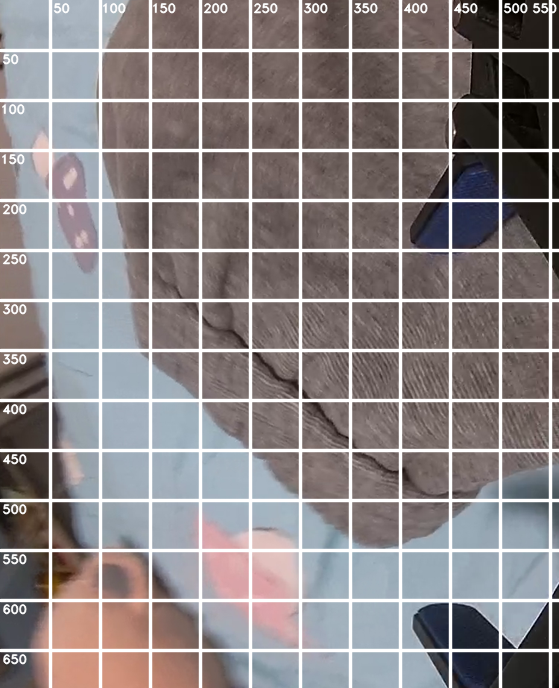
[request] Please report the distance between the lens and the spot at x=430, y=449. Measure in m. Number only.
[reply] 0.145
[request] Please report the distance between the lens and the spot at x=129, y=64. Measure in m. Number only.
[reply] 0.152
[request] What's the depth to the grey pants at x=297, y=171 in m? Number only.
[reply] 0.149
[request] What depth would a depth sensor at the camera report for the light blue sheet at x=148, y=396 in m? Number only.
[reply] 0.355
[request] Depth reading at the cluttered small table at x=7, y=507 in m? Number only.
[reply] 1.144
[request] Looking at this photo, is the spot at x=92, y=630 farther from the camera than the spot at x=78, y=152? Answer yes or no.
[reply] yes
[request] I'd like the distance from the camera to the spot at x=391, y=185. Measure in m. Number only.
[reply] 0.140
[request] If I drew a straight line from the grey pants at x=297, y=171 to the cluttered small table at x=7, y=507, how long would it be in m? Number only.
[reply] 1.248
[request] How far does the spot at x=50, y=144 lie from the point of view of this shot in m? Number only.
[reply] 0.341
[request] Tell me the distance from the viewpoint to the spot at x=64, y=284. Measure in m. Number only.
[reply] 0.413
